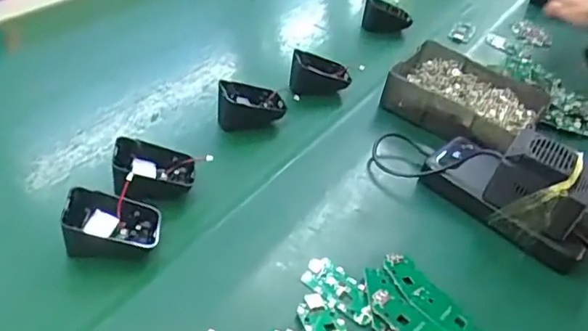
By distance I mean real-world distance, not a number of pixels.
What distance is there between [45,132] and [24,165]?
2.22 inches

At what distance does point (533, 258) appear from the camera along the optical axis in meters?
0.497

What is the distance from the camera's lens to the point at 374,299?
416mm

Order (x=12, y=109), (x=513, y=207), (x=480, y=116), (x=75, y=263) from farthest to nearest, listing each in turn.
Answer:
(x=12, y=109)
(x=480, y=116)
(x=513, y=207)
(x=75, y=263)

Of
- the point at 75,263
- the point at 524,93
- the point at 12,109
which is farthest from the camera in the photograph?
the point at 12,109

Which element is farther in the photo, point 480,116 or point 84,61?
point 84,61

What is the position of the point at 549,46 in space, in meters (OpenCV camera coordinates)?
(0.381, -0.178, 0.851)

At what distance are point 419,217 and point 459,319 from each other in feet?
0.380

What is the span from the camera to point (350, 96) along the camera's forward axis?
25.82 inches

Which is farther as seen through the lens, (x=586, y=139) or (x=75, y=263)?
(x=586, y=139)

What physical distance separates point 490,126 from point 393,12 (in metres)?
0.283

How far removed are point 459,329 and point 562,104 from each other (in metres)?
0.396

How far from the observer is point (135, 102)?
0.592 meters

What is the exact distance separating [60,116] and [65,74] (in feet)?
0.199

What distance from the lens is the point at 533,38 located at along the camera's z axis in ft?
2.812

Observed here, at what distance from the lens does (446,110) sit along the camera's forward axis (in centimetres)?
59.2

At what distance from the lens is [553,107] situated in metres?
0.674

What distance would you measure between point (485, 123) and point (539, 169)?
0.422ft

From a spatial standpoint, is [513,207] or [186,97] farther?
[186,97]

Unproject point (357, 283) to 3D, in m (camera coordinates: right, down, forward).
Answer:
(0.049, 0.091, 0.438)

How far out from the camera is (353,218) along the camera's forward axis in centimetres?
49.8

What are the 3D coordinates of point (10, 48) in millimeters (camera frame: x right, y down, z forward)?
(-358, -148, 719)

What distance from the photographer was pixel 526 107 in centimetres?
64.6
